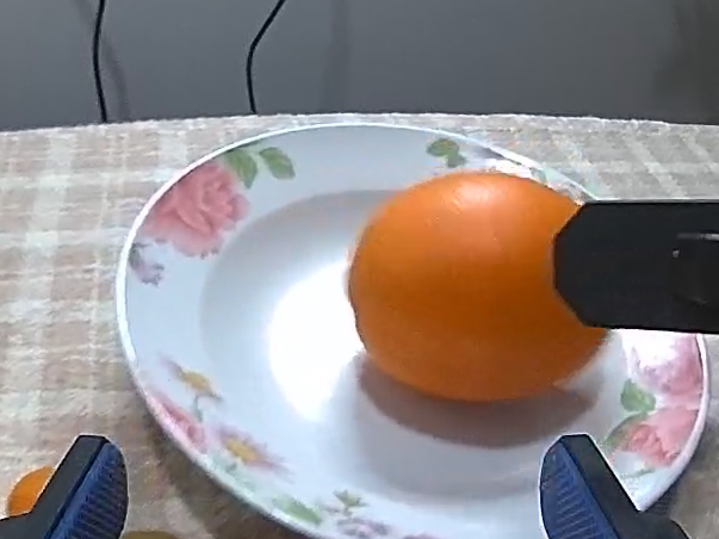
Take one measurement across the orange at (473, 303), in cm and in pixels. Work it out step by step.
Actual span ~ 5.9 cm
Endpoints: (446, 176), (494, 401)
Apparent span = sqrt((494 - 446)**2 + (401 - 176)**2) = 230 px
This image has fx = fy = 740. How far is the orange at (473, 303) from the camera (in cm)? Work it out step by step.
Distance from the camera = focal length * actual span / apparent span = 740 * 5.9 / 230 = 19.0 cm
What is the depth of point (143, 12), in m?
0.46
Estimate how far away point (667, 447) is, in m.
0.17
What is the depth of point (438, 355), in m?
0.18
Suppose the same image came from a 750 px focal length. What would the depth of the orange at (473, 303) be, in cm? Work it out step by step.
Distance from the camera = focal length * actual span / apparent span = 750 * 5.9 / 230 = 19.2 cm
